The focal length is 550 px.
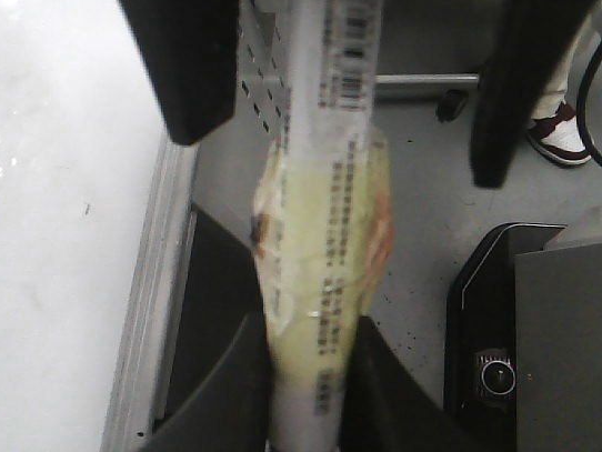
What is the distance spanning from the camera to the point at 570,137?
1.040 metres

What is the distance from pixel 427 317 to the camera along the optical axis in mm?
1027

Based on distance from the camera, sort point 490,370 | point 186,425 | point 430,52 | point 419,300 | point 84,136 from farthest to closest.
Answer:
point 430,52
point 419,300
point 490,370
point 84,136
point 186,425

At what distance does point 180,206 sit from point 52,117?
0.068 meters

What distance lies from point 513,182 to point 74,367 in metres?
1.005

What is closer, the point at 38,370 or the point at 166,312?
the point at 38,370

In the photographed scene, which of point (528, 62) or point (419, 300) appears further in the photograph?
point (419, 300)

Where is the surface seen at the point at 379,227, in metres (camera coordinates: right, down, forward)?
(0.015, 0.000, 0.102)

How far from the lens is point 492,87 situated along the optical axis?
8.0 cm

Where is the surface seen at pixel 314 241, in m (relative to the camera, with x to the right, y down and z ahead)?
(0.002, 0.003, 0.094)

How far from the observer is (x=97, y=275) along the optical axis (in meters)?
0.241

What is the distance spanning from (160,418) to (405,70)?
1.037 m

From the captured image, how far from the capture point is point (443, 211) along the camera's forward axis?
1082 mm

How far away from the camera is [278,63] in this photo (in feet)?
2.035

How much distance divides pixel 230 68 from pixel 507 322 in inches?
32.42

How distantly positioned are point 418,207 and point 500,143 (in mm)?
1028

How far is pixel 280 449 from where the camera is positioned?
0.106m

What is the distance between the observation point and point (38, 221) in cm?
22.8

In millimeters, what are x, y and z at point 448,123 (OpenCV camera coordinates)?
(307, -213, 1131)

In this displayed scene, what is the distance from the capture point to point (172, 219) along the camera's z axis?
265 mm

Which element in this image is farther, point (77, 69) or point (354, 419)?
point (77, 69)

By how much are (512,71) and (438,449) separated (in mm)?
52

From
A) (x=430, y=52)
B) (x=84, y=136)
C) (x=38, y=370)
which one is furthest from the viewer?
(x=430, y=52)
